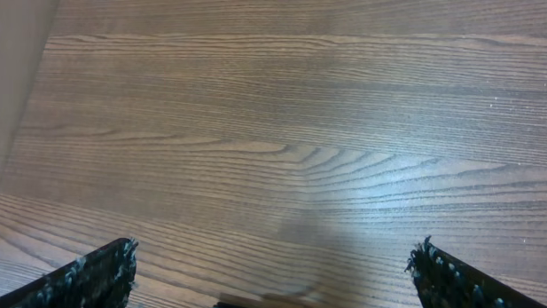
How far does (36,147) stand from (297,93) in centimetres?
43.0

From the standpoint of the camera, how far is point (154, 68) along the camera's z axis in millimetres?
452

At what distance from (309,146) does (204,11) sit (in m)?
0.28

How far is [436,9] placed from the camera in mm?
373

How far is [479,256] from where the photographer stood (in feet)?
1.00

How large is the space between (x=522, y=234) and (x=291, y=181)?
259mm

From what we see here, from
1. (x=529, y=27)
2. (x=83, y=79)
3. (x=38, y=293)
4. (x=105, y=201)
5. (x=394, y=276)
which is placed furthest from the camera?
(x=83, y=79)

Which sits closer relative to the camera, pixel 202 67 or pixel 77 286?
pixel 77 286

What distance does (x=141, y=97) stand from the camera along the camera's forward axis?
44.6cm

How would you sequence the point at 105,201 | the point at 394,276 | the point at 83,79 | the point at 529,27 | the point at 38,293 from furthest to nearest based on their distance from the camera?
the point at 83,79 → the point at 105,201 → the point at 529,27 → the point at 394,276 → the point at 38,293

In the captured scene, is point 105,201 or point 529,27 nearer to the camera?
point 529,27

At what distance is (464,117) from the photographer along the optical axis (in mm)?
338

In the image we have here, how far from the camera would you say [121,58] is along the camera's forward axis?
0.47 m

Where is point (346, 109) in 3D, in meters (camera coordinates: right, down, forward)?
(0.094, -0.057, 0.371)

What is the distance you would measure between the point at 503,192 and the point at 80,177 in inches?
22.17

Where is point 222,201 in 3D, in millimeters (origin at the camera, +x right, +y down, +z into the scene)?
(-68, 63, 382)

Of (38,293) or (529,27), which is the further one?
(529,27)

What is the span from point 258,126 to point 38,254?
1.231 feet

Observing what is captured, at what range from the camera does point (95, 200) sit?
42.4 centimetres

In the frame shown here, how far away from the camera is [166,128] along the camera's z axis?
42.4 centimetres

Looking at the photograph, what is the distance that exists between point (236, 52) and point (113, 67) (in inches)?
8.25

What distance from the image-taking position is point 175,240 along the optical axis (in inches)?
15.10

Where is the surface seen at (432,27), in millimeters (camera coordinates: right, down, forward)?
(207, -164, 370)
